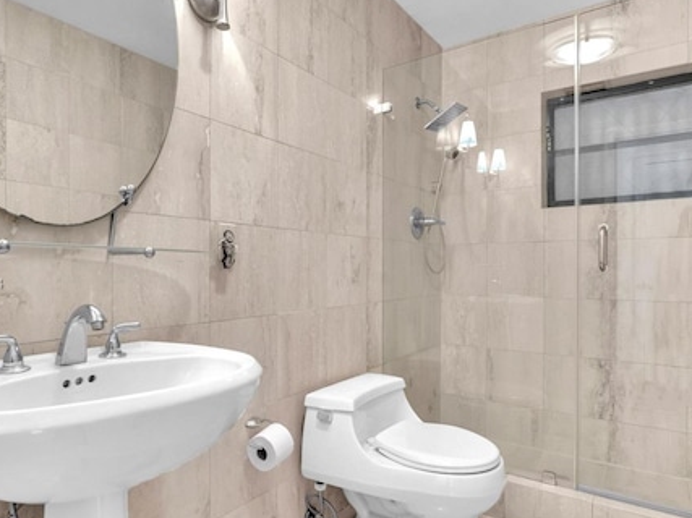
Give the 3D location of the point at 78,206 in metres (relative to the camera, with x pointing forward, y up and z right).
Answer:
(1.09, 0.12, -0.62)

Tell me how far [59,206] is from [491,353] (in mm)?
1963

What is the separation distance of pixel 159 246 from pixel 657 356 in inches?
85.0

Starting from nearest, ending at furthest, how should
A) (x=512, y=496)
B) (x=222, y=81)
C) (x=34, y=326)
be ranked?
(x=34, y=326) → (x=222, y=81) → (x=512, y=496)

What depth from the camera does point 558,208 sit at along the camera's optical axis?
2.28 metres

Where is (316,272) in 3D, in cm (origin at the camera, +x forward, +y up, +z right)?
(184, -6, -12)

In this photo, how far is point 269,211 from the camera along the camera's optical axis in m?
1.63

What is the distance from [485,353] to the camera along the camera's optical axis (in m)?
2.37

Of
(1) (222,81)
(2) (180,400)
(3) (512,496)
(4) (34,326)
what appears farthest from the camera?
(3) (512,496)

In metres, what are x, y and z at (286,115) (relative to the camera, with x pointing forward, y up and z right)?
(1.73, 0.51, -0.22)

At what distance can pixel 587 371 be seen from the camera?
2.26 metres

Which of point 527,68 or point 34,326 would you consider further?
point 527,68

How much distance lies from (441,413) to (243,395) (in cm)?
177

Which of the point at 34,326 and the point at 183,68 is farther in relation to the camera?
the point at 183,68

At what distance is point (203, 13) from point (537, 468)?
210cm

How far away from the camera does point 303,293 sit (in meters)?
1.77

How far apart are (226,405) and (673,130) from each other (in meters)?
2.27

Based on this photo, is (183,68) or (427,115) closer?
(183,68)

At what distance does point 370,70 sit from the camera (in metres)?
2.25

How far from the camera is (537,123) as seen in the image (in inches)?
92.6

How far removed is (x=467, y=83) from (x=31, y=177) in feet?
6.55

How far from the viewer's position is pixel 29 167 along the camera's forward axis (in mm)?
1011

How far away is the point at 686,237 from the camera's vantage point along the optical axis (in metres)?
2.18
